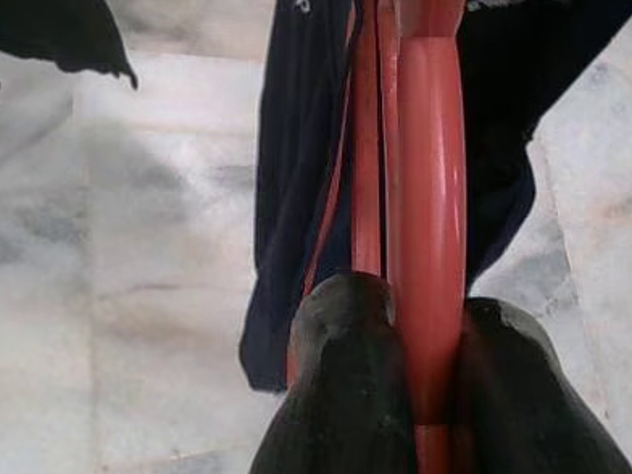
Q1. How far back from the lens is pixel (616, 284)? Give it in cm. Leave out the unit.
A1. 80.1

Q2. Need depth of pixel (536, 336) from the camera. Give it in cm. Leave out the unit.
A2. 7.9

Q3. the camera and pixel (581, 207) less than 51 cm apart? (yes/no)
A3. No.

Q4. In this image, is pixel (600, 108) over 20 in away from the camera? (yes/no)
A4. Yes.

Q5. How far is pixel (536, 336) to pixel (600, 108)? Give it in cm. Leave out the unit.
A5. 93.4

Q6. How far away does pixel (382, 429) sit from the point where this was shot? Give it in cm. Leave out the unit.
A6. 6.3

